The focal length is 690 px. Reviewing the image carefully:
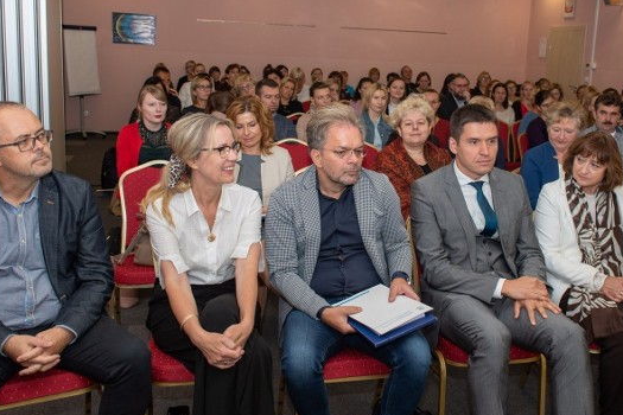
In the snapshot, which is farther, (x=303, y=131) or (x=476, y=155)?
(x=303, y=131)

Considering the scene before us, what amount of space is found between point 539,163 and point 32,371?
10.2 feet

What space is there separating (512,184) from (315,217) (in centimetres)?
96

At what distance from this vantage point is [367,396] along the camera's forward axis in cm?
349

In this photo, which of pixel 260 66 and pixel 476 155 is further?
pixel 260 66

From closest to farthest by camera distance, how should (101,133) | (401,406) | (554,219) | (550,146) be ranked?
(401,406) → (554,219) → (550,146) → (101,133)

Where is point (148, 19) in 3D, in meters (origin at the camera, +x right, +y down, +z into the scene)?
(-3.17, -3.68, 13.65)

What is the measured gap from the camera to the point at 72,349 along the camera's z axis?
2.60m

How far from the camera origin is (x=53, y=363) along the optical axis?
2507mm

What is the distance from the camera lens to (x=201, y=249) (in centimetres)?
284

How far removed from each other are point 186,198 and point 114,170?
425 centimetres

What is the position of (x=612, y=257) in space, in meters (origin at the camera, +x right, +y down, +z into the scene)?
(1.41, 0.24, 3.16)

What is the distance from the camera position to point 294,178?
3006 millimetres

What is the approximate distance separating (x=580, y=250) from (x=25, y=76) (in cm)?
385

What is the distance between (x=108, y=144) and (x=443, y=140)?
801 centimetres

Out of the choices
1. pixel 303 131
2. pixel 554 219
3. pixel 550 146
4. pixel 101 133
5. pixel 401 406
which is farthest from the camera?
pixel 101 133

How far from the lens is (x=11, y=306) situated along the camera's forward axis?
265 centimetres

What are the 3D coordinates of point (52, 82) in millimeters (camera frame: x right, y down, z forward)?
(-1872, -913, 5137)

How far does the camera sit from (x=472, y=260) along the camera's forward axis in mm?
3061

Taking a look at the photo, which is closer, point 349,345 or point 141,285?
point 349,345

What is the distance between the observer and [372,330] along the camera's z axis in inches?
99.5

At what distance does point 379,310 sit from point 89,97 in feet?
39.8

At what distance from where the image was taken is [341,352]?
2776 mm
